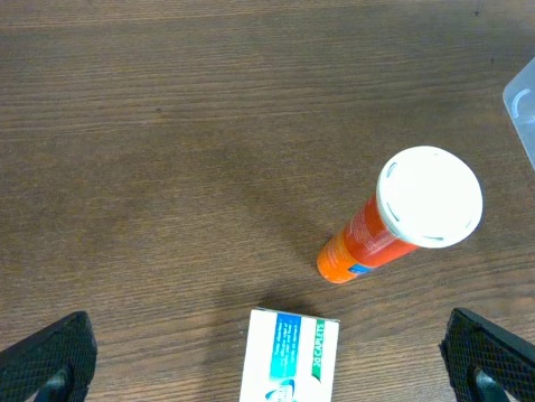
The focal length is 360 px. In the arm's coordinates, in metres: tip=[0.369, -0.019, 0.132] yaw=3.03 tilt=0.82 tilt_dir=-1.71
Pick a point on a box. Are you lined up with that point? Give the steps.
Box: at (290, 356)
Where the gripper would land if lowered vertically: (263, 335)
Offset right in the image ≈ 0.015 m
Offset up in the image ≈ -0.010 m
Image right, in the arm's axes = (cos(yaw), sin(yaw)) = (cos(3.03), sin(3.03)) = (-0.994, 0.111)
Image up, in the arm's axes = (-sin(yaw), cos(yaw)) = (-0.111, -0.994)
Move = offset right * image right + offset up * image up = 0.015 * (-0.994, 0.111) + (-0.010) * (-0.111, -0.994) = (-0.014, 0.012) m
New position = tip + move = (0.369, -0.019) + (-0.014, 0.012) = (0.355, -0.007) m
Length of the move = sqrt((-0.014)^2 + 0.012^2) = 0.018 m
Lined up (within 0.02 m)? 0.018 < 0.02, so yes
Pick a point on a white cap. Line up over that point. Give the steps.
White cap: at (430, 199)
Where the gripper would land if lowered vertically: (263, 335)
Offset right in the image ≈ 0.052 m
Offset up in the image ≈ 0.041 m
Image right, in the arm's axes = (cos(yaw), sin(yaw)) = (cos(3.03), sin(3.03)) = (-0.994, 0.111)
Image up, in the arm's axes = (-sin(yaw), cos(yaw)) = (-0.111, -0.994)
Move = offset right * image right + offset up * image up = 0.052 * (-0.994, 0.111) + 0.041 * (-0.111, -0.994) = (-0.056, -0.035) m
New position = tip + move = (0.369, -0.019) + (-0.056, -0.035) = (0.313, -0.054) m
Length of the move = sqrt((-0.056)^2 + (-0.035)^2) = 0.066 m
Already lined up (within 0.02 m)? 0.066 >= 0.02, so no
